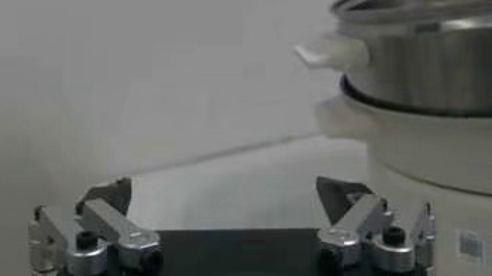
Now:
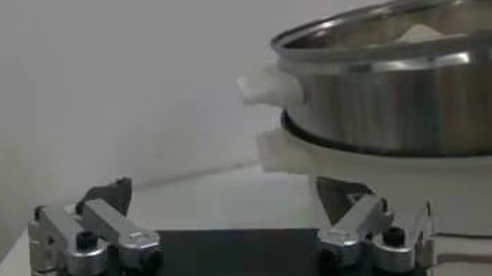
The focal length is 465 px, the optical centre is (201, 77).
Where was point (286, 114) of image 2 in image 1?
[347, 81]
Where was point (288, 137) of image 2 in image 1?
[350, 103]
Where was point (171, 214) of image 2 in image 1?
[222, 186]
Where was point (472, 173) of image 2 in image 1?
out of view
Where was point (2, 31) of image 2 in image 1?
[53, 8]
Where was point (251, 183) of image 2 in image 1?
[301, 156]
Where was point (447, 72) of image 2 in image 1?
out of view
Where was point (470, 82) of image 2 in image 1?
out of view
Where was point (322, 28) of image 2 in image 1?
out of view
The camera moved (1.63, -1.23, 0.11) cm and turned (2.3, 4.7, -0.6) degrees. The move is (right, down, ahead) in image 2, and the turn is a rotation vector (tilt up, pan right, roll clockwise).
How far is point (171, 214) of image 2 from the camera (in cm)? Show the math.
Same point in image 1: (222, 186)
Lens distortion: small
With the camera's turn undone = (222, 186) rotated by (-2.3, -4.7, 0.6) degrees = (183, 206)
Parallax in x = 183 - 171 = 12 px
Pixels from centre = 183 - 201 = -18 px
Depth = (focal length * move right - pixels from centre * move ahead) / parallax = (465 * 1.63 - (-18) * 0.11) / 12 = (757.95 - (-1.98)) / 12 = 759.93 / 12 = 63.3 cm
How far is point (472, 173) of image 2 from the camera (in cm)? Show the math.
Same point in image 1: out of view, so can't triangulate
Estimated depth: about 27.5 cm
